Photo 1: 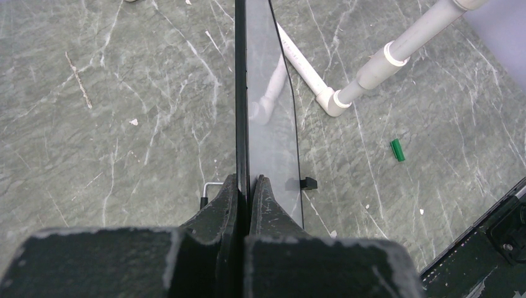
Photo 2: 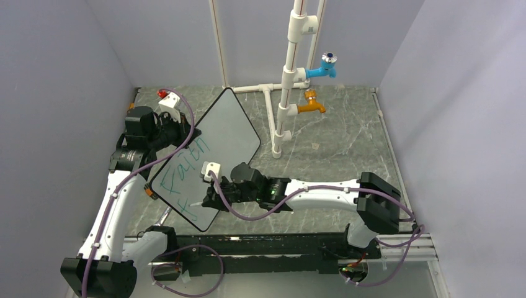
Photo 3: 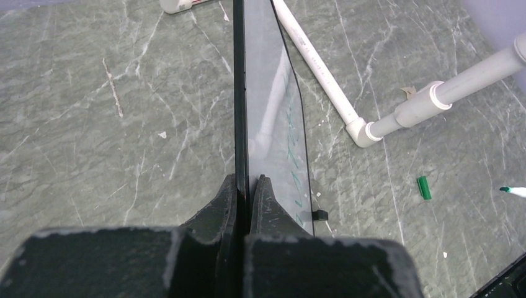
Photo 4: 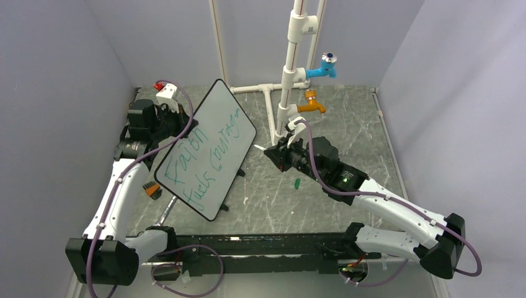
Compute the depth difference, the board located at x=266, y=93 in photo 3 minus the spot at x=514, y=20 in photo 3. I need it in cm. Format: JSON {"result_cm": -45.0}
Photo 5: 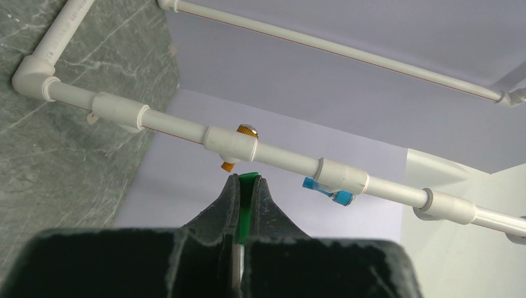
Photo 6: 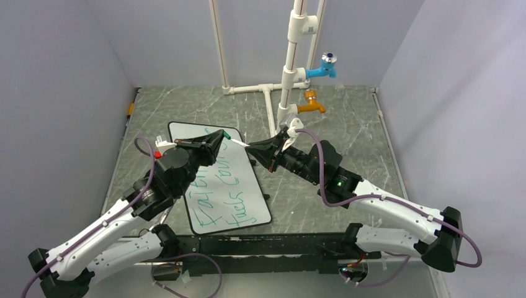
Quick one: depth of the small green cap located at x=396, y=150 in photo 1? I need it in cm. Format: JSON {"result_cm": 48.7}
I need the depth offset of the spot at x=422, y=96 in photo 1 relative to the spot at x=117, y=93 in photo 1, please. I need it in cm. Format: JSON {"result_cm": 13.1}
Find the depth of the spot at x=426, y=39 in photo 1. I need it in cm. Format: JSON {"result_cm": 28.4}
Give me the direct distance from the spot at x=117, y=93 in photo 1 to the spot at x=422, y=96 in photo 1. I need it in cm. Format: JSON {"result_cm": 57.1}
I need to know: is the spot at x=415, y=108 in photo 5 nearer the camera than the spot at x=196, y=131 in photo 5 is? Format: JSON {"result": false}
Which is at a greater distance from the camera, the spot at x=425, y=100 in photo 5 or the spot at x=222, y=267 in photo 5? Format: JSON {"result": "spot at x=425, y=100 in photo 5"}
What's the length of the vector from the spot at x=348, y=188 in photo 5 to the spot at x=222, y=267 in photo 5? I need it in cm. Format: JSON {"result_cm": 31.3}
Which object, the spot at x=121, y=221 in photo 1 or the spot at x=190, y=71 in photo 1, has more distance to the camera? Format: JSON {"result": "spot at x=190, y=71 in photo 1"}
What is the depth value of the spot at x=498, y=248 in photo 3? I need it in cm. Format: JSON {"result_cm": 47.7}
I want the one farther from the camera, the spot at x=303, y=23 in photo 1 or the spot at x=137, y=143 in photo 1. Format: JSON {"result": "spot at x=303, y=23 in photo 1"}
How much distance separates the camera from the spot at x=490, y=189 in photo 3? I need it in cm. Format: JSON {"result_cm": 51.3}
